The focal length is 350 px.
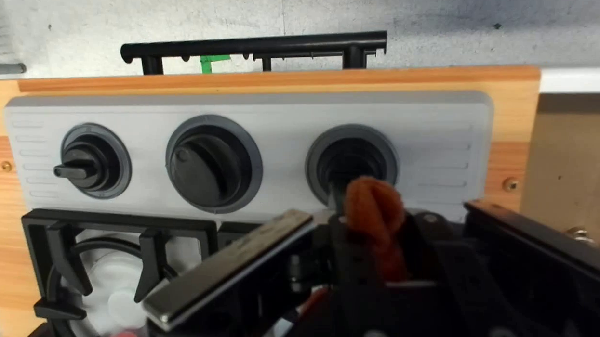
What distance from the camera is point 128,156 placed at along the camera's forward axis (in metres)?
0.215

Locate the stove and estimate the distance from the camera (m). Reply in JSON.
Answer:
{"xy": [279, 152], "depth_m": 0.192}

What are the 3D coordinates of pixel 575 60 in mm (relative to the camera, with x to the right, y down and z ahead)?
(513, -201, 662)

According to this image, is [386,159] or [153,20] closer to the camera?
[386,159]

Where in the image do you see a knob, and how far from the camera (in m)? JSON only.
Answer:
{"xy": [354, 152], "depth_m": 0.177}

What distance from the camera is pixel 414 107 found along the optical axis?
0.563 feet

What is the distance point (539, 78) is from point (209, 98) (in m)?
0.167

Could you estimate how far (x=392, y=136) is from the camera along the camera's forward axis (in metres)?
0.178

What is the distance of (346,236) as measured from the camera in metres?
0.116

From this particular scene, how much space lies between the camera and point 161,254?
0.217m

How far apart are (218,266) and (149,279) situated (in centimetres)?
14.4

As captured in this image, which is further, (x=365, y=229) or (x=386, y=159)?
(x=386, y=159)

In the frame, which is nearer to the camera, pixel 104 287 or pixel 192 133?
pixel 192 133

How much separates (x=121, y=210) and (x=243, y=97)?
0.114m

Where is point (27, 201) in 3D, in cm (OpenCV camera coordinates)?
(-18.9, 2.3, 24.5)

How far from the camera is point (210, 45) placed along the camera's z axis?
24.6 centimetres

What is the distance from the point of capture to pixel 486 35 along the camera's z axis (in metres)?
0.678

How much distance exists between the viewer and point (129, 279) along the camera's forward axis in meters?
0.236

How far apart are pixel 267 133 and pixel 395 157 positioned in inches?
2.70
